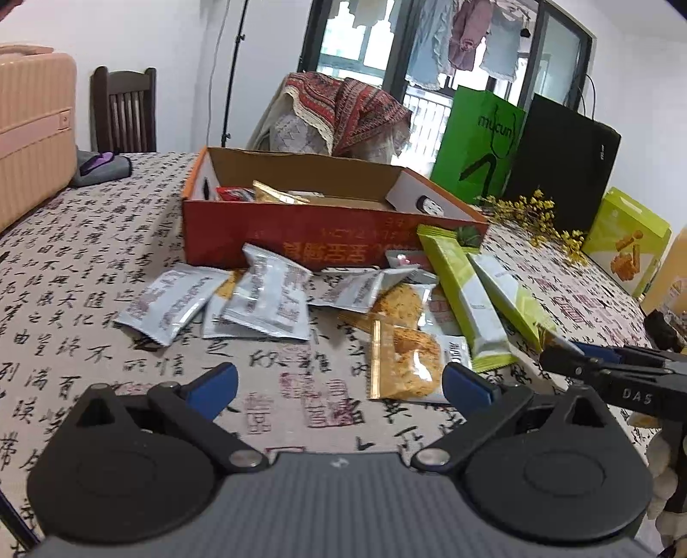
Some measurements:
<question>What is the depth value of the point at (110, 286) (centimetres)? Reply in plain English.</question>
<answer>The range from the camera to the point at (110, 286) is 22.8 centimetres.</answer>
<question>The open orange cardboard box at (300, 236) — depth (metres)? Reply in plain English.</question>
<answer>The open orange cardboard box at (300, 236) sits 0.280 metres from the camera.</answer>
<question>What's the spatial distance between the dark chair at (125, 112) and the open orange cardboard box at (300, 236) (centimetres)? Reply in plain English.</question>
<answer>The distance separating the dark chair at (125, 112) and the open orange cardboard box at (300, 236) is roughly 92.3 centimetres.</answer>
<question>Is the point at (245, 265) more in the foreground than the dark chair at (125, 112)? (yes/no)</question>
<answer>Yes</answer>
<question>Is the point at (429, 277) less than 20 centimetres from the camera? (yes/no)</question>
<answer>No</answer>
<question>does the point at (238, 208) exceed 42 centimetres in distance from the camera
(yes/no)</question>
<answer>No</answer>
